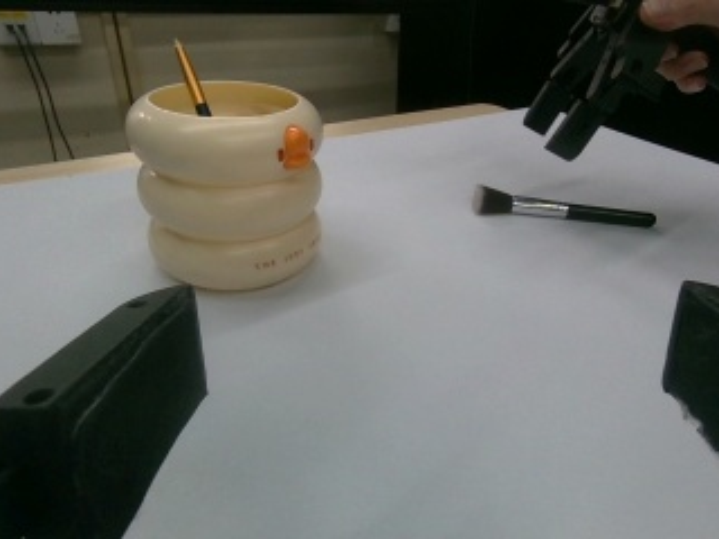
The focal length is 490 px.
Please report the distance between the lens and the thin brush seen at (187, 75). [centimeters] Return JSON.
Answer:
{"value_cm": 28.0}
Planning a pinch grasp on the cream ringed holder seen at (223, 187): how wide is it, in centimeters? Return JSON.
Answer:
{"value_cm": 9.6}
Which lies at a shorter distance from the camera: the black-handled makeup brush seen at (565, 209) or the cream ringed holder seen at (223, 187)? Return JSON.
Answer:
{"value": "cream ringed holder"}
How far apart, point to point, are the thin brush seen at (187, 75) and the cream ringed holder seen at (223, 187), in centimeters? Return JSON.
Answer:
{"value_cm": 8.5}
